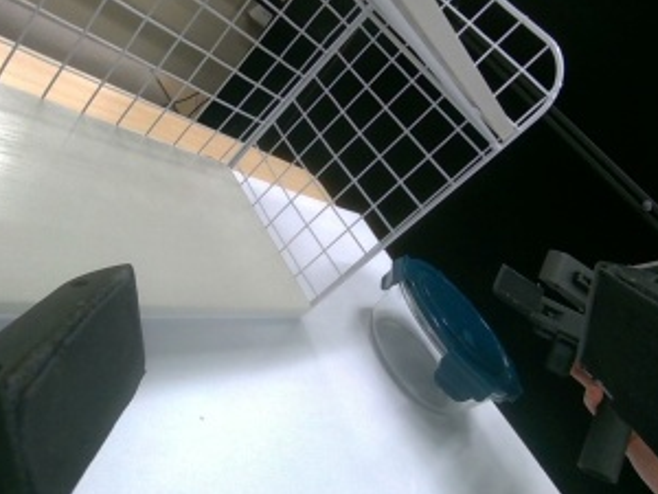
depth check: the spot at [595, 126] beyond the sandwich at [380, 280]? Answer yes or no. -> I don't see a sandwich.
